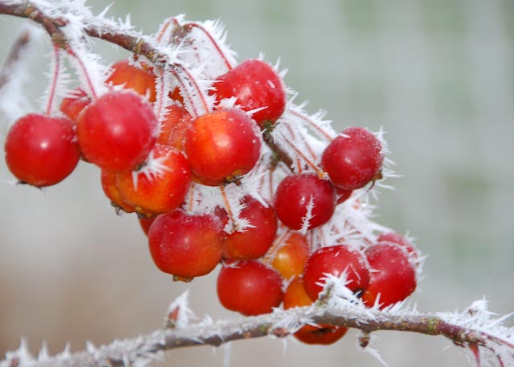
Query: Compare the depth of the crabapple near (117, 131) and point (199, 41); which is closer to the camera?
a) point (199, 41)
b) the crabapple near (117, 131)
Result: b)
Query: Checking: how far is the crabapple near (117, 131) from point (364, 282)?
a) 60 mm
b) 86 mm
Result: b)
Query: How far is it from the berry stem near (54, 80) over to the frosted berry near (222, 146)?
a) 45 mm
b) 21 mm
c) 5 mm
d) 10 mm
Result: a)
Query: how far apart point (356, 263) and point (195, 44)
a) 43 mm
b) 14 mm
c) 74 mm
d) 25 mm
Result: c)
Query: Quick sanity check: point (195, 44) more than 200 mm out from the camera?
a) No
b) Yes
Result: b)
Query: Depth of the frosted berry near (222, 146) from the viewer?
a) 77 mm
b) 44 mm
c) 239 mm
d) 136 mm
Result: c)
